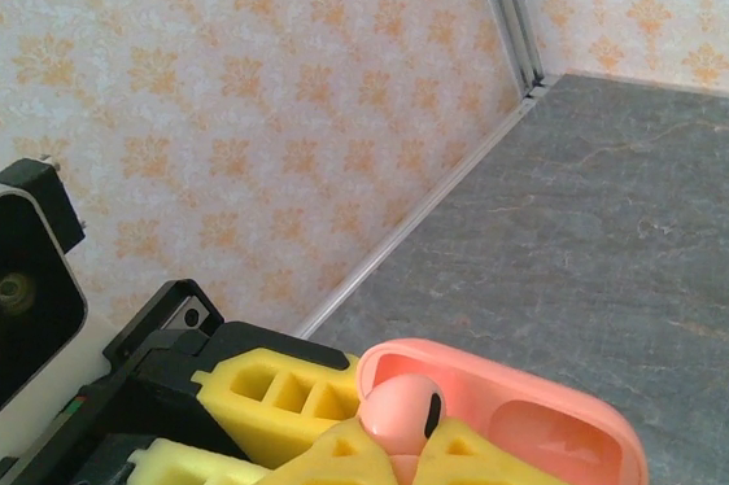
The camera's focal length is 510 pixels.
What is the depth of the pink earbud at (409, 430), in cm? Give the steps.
Physical size: about 1.3 cm
Opposite edges: (382, 446), (444, 410)
Size in the image = sqrt((444 - 382)^2 + (446 - 410)^2) = 72 px
Depth = focal length * physical size / size in the image = 510 * 1.3 / 72 = 9.2 cm
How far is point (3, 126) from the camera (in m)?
0.474
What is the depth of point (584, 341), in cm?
51.4
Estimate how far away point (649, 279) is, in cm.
52.6
